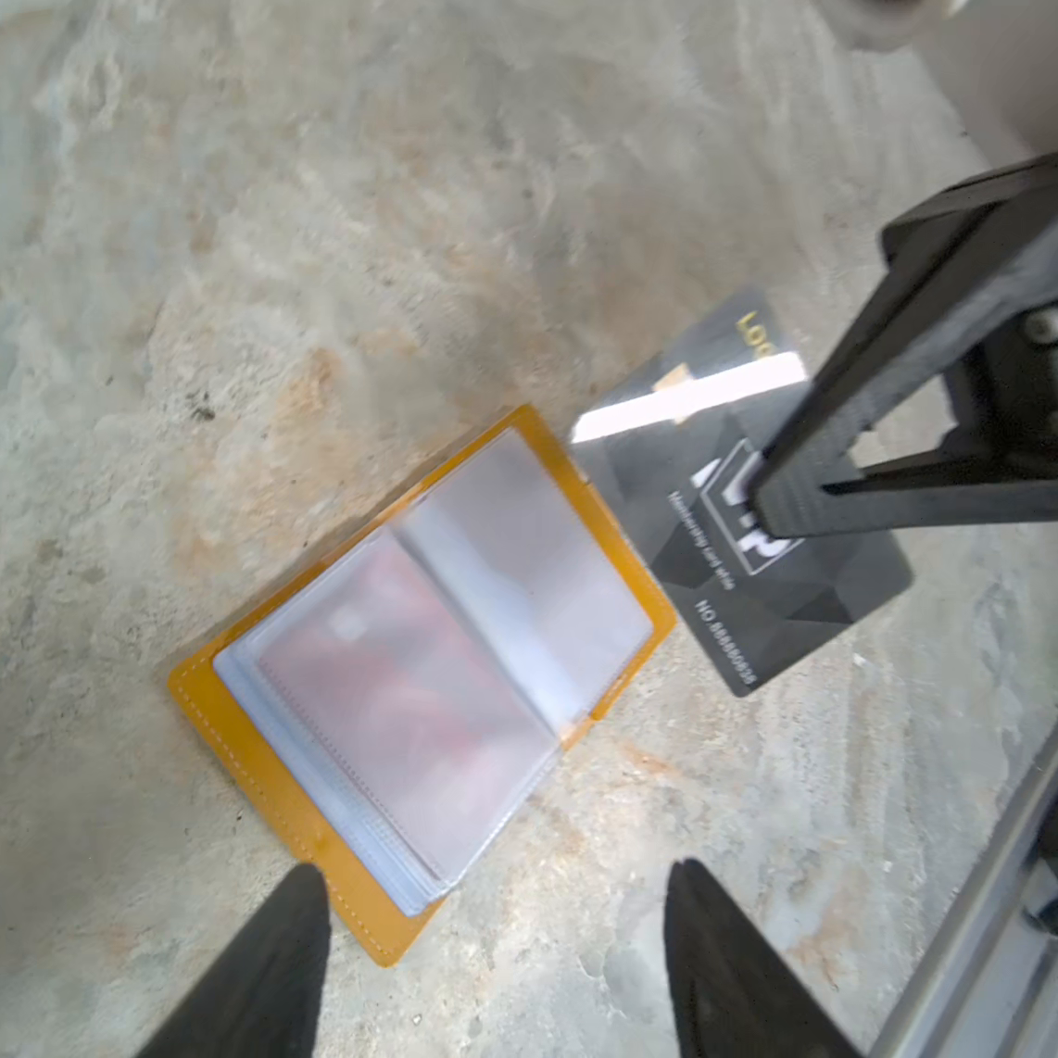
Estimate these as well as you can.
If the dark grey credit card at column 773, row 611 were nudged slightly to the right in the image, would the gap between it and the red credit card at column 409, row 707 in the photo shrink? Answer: no
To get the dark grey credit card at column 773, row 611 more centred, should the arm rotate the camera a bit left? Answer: no
